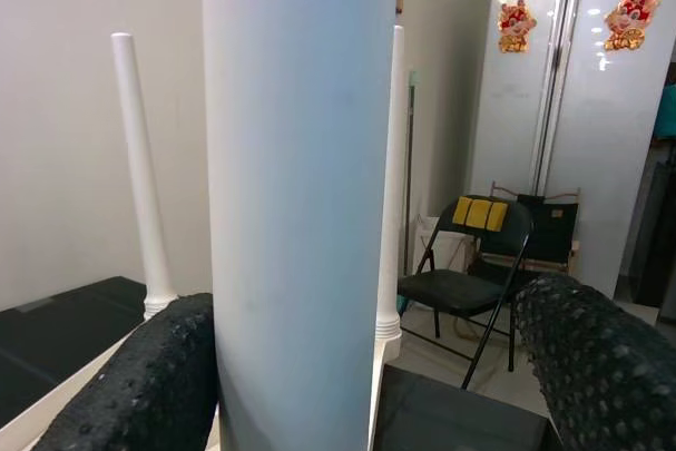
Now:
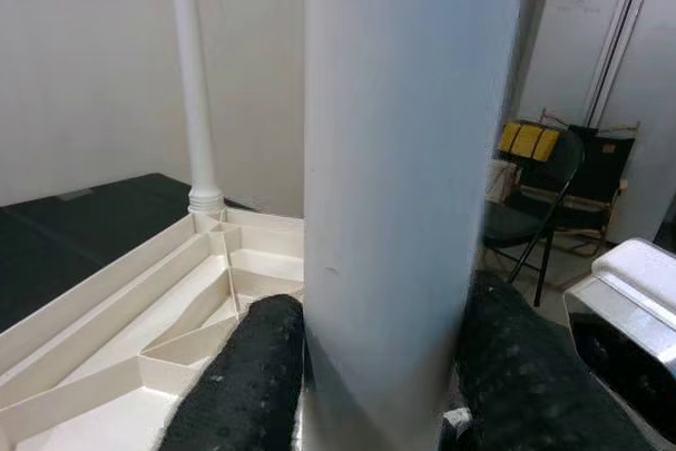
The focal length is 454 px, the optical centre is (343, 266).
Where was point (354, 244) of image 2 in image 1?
moved
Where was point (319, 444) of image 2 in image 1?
on the gripper
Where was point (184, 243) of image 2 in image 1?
hidden
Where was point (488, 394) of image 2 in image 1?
on the gripper
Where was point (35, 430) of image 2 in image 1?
out of view
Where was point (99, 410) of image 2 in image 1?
out of view
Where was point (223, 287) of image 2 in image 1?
hidden
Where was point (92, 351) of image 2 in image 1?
out of view
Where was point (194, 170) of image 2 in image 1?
[151, 277]
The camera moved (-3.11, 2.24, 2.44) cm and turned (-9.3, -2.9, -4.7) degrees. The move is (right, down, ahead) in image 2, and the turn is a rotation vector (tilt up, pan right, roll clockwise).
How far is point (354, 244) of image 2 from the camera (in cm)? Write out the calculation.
In image 1: it moved, so can't triangulate
Estimated depth ≈ 7.7 cm
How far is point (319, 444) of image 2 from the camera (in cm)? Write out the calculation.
In image 1: it moves with the camera, so can't triangulate
Estimated depth ≈ 9.8 cm
